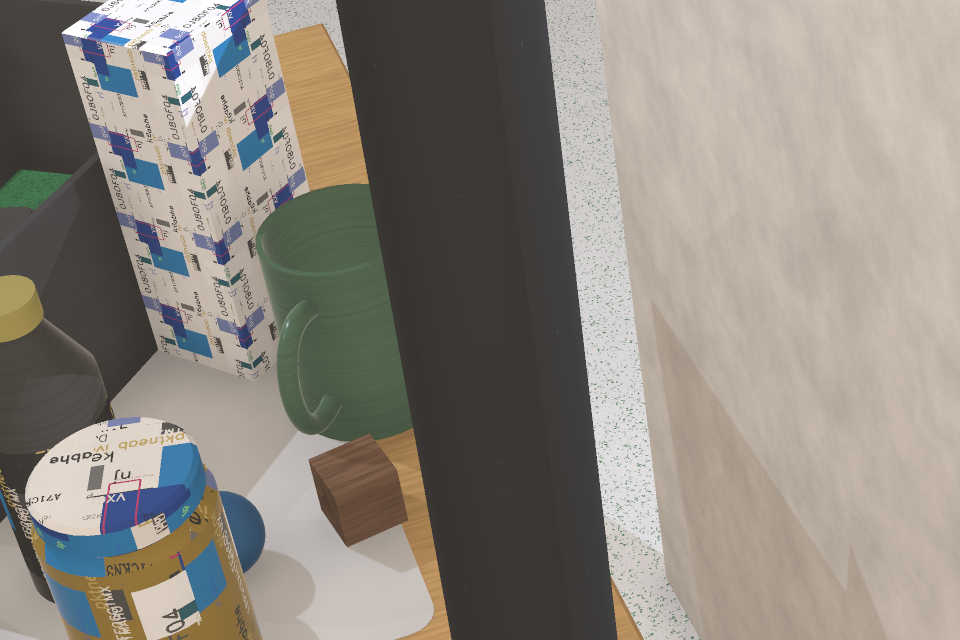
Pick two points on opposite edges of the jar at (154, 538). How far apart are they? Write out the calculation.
True size ≈ 7.1 cm
Opposite edges: (43, 572), (226, 517)
Apparent size = √((226 - 43)² + (572 - 517)²) = 191 px
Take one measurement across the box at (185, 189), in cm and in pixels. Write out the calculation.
True size ≈ 9.5 cm
Opposite edges: (115, 206), (302, 162)
Apparent size = √((302 - 115)² + (206 - 162)²) = 192 px
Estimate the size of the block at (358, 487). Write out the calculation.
True size ≈ 4.3 cm
Opposite edges: (340, 446), (378, 533)
Apparent size = √((378 - 340)² + (533 - 446)²) = 95 px
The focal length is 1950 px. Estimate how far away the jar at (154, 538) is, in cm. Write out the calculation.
Depth = focal length · true size / apparent size = 1950 · 7.1 / 191 = 72.5 cm
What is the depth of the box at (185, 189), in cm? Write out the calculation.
Depth = focal length · true size / apparent size = 1950 · 9.5 / 192 = 96.5 cm
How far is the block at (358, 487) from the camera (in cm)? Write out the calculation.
Depth = focal length · true size / apparent size = 1950 · 4.3 / 95 = 88.3 cm
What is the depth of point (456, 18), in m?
0.373
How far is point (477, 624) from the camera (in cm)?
46.8
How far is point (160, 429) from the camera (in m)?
0.746
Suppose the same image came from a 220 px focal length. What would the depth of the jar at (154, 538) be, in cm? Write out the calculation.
Depth = focal length · true size / apparent size = 220 · 7.1 / 191 = 8.2 cm
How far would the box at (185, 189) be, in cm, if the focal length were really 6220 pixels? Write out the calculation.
Depth = focal length · true size / apparent size = 6220 · 9.5 / 192 = 307.8 cm
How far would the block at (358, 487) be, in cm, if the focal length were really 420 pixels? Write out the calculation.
Depth = focal length · true size / apparent size = 420 · 4.3 / 95 = 19.0 cm
